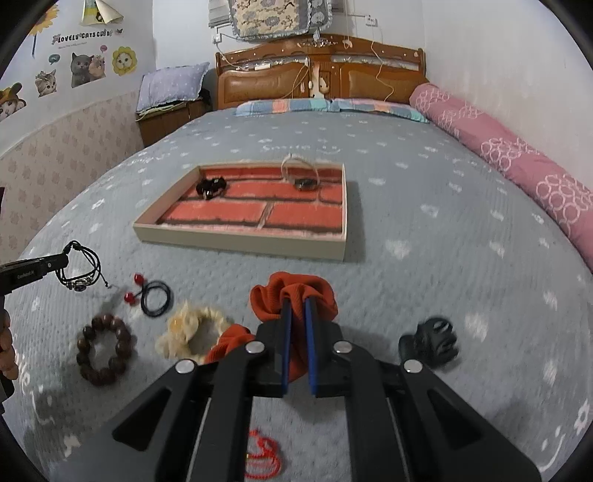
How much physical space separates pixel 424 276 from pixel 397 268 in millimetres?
37

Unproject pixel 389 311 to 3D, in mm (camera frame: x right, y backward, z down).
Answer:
(95, -215, 69)

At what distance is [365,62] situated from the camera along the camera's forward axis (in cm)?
136.2

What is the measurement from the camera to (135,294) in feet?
0.77

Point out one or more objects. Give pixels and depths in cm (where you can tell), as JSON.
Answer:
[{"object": "cream flower scrunchie", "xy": [189, 332], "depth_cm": 17.8}, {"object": "brick-patterned tray", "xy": [241, 237], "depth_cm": 27.0}, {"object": "red cord", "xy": [263, 458]}, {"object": "wooden bead bracelet", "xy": [104, 352]}, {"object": "cherry hair tie", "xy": [152, 295]}, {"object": "orange scrunchie", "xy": [293, 293], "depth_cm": 11.1}]

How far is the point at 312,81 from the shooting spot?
1.45 m

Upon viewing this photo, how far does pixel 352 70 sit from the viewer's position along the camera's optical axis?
1.37m

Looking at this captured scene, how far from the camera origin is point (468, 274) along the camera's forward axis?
23.7 cm

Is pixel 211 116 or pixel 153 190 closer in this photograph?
pixel 153 190

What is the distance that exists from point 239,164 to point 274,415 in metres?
0.45

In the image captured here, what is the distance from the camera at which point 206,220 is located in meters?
0.35

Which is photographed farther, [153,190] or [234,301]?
[153,190]

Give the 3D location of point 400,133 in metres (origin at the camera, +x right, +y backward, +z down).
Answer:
(0.449, -0.837, -0.479)

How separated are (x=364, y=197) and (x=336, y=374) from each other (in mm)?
368

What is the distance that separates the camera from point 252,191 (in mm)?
416

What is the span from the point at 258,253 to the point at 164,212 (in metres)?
0.23

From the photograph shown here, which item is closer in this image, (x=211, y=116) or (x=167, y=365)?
(x=167, y=365)

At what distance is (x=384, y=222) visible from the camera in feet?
1.08
